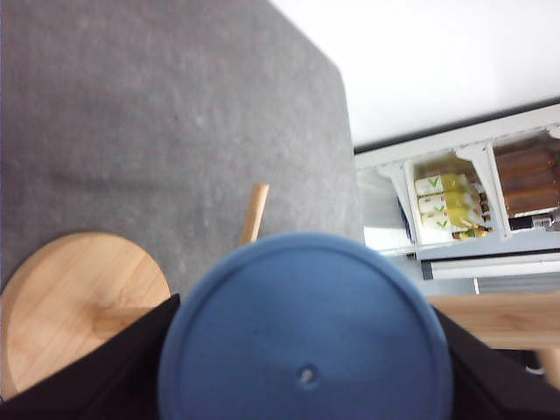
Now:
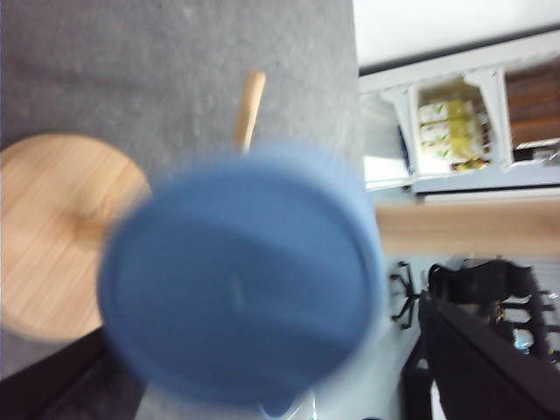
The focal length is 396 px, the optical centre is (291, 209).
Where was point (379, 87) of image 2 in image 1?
[375, 163]
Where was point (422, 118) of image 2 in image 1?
[419, 191]
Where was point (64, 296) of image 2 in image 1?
hidden
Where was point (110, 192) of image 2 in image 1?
[127, 285]
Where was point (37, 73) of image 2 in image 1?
[70, 184]
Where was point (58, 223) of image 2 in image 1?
[80, 316]
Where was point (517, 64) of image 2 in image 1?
[505, 139]
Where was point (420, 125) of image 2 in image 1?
[418, 197]
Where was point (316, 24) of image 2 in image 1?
[313, 117]
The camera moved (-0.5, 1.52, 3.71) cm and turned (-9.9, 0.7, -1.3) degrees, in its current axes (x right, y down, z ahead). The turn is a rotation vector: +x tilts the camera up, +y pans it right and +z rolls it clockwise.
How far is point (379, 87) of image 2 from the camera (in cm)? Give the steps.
Match in image 1: (375, 163)
Lens distortion: small
With the camera's turn undone = (375, 163) rotated by (9.9, -0.7, 1.3) degrees = (375, 94)
Shift in y = 94 - 87 = 7 px, too small to triangulate
Depth by eye ≈ 168.5 cm
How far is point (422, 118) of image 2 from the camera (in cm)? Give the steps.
Match in image 1: (419, 191)
Lens distortion: small
With the camera's turn undone = (419, 191) rotated by (9.9, -0.7, 1.3) degrees = (418, 124)
Shift in y = 124 - 118 = 6 px, too small to triangulate
Depth by eye ≈ 168.5 cm
